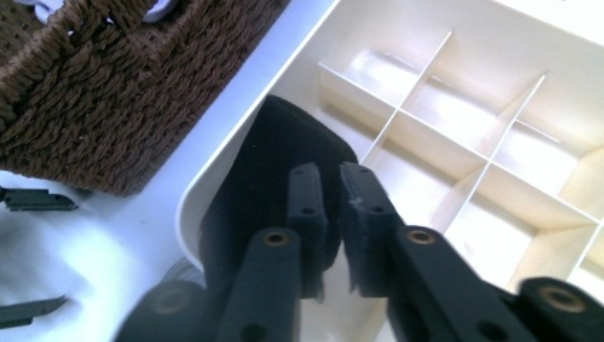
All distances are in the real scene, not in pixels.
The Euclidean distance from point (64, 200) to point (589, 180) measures 14.0 in.
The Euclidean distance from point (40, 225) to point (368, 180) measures 11.0 in.
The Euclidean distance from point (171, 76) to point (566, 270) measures 9.8 in.
